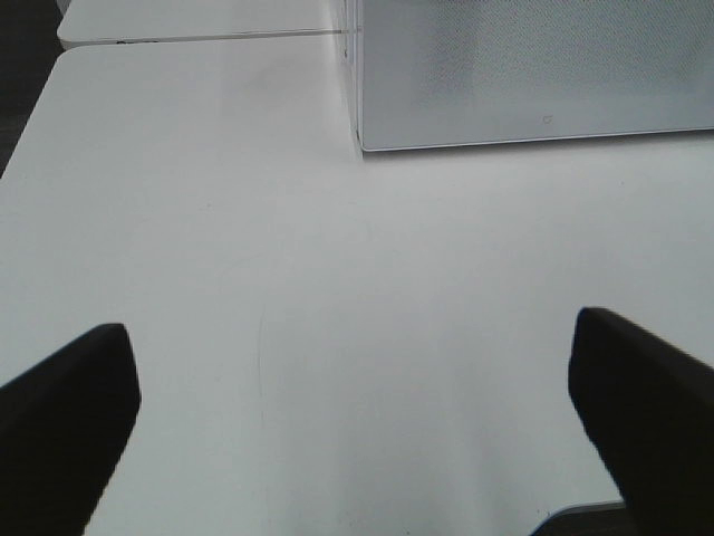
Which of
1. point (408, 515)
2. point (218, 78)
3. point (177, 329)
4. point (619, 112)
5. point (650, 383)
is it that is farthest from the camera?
point (218, 78)

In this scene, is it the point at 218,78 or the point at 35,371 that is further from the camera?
the point at 218,78

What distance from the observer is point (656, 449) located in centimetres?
9.5

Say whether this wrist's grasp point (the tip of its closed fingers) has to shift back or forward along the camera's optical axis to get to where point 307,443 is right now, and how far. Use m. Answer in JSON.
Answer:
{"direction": "forward", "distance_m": 0.228}

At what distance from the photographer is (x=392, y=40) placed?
426 millimetres

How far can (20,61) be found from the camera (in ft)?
7.065

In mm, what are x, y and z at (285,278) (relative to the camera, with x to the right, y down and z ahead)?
(-56, 28, 437)

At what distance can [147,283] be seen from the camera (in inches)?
17.24

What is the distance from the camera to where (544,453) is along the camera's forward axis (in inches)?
13.45

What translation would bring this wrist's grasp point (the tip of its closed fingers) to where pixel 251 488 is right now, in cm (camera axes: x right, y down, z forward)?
(-6.2, 11.5, 21.1)

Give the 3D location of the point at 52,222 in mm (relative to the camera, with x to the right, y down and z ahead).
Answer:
(-263, -18, 485)

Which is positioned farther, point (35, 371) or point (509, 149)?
point (509, 149)

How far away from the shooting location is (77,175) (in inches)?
20.66

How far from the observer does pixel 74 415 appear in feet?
0.317

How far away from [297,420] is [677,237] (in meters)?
0.336

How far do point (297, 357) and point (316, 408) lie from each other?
0.132 feet

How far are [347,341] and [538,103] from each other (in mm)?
271

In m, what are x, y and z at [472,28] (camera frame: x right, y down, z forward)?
(0.090, -0.166, 0.427)

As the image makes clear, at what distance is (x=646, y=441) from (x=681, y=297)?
1.213 ft

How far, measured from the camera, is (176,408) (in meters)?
0.367

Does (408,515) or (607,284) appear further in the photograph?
(607,284)

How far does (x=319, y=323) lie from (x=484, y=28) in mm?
259

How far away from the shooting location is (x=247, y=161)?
534mm

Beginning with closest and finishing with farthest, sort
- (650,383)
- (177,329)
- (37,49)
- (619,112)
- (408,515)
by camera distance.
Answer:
(650,383), (408,515), (177,329), (619,112), (37,49)

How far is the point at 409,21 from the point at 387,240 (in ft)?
0.560

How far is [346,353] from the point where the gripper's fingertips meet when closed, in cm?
27.4

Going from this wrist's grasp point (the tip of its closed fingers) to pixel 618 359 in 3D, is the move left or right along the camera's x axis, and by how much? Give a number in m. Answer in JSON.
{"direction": "right", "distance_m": 0.049}
